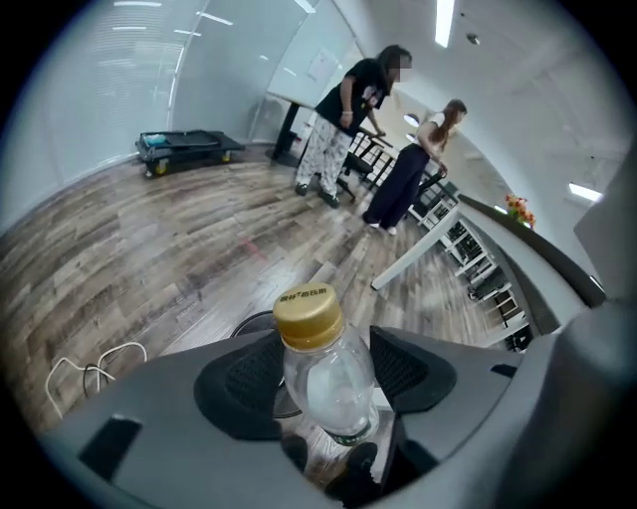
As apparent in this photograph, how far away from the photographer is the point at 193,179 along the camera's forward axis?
0.854 metres

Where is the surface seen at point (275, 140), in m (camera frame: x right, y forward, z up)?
(-0.803, 2.019, 1.850)

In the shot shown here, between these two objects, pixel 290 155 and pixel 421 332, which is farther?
pixel 290 155

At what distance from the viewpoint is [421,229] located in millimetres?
2864

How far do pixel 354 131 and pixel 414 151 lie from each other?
0.576 m

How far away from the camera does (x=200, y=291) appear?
491mm

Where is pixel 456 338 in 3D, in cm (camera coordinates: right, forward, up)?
(121.3, 102.6, -77.3)

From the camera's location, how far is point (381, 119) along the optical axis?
4435mm

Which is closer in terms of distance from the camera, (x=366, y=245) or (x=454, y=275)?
(x=366, y=245)

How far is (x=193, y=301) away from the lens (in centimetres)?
45.6

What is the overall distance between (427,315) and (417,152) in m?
1.435

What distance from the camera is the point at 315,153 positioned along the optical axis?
3.829 ft

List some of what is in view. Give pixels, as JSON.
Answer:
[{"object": "gold cap", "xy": [309, 314]}, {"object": "clear plastic bottle", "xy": [321, 393]}, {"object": "low cart", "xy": [189, 147]}]

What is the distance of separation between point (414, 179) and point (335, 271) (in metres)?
1.242

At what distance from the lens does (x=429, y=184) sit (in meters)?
2.073

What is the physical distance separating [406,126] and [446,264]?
5766 mm

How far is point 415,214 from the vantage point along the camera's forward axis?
10.425 feet

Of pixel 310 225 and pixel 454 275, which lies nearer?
pixel 310 225
